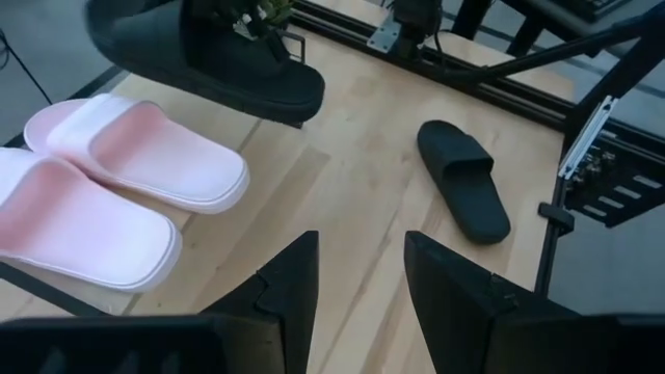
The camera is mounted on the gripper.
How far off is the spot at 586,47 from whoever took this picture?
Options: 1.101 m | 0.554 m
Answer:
0.554 m
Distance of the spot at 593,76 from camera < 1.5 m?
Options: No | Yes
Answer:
Yes
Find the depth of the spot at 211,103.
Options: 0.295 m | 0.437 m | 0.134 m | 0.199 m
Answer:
0.437 m
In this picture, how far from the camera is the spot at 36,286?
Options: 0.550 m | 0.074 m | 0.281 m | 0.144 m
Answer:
0.281 m
